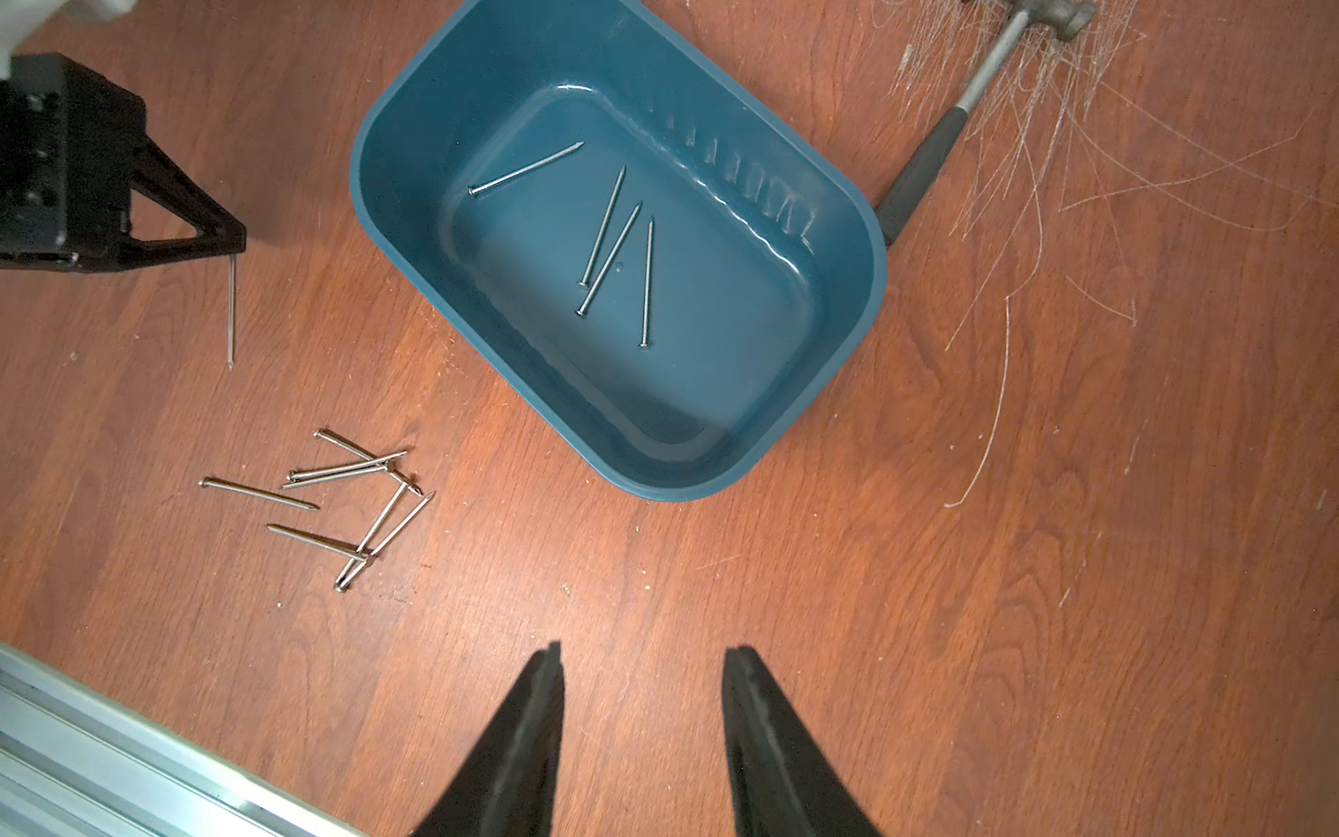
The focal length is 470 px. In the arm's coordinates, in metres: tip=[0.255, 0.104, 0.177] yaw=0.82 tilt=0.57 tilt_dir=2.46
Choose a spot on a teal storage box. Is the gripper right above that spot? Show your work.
Teal storage box: pixel (856, 289)
Going straight down, the gripper lands at: (670, 548)
Offset right in the image ≈ 0.086 m
Offset up in the image ≈ 0.117 m
Image right, in the arm's axes = (cos(yaw), sin(yaw)) = (cos(0.82), sin(0.82)) = (0.682, 0.731)
Image up, in the arm's axes = (-sin(yaw), cos(yaw)) = (-0.731, 0.682)
Move = offset right * image right + offset up * image up = 0.086 * (0.682, 0.731) + 0.117 * (-0.731, 0.682) = (-0.027, 0.143) m
Target = tip + move = (0.255, 0.104) + (-0.027, 0.143) = (0.228, 0.247) m
Length of the move = sqrt((-0.027)^2 + 0.143^2) = 0.146 m
Lined up (within 0.02 m)? 0.146 >= 0.02, so no
